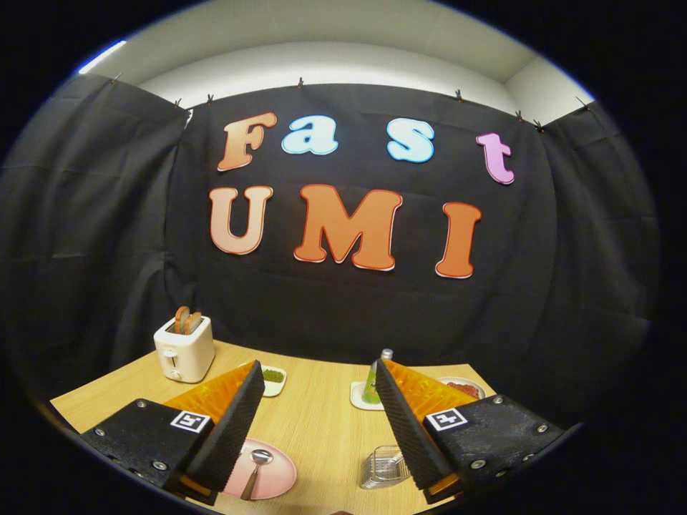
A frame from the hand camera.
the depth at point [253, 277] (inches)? about 35.4 inches
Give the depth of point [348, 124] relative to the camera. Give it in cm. about 82.6 centimeters
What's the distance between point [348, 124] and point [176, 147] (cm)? about 91.1 centimeters
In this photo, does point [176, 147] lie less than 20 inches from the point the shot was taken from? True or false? false
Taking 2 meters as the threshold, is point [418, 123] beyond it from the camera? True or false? false
